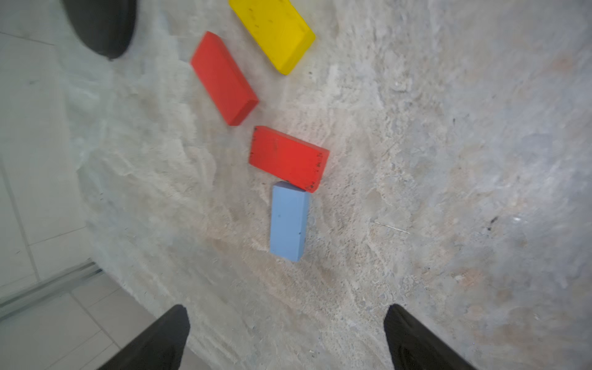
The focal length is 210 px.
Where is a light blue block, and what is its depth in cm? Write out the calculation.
Location: (289, 223)
Endpoints: (283, 257), (292, 185)
Apparent span = sqrt((292 - 283)^2 + (257 - 185)^2) = 73 px
Real span: about 6.2 cm
Distance from the camera = focal length * real span / apparent span = 210 * 6.2 / 73 = 17.8 cm
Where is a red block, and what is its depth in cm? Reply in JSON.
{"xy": [288, 158], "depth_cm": 15.2}
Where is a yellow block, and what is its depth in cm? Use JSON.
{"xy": [273, 31], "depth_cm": 13.0}
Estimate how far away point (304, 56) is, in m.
0.140
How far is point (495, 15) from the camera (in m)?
0.100
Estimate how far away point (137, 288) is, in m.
0.353
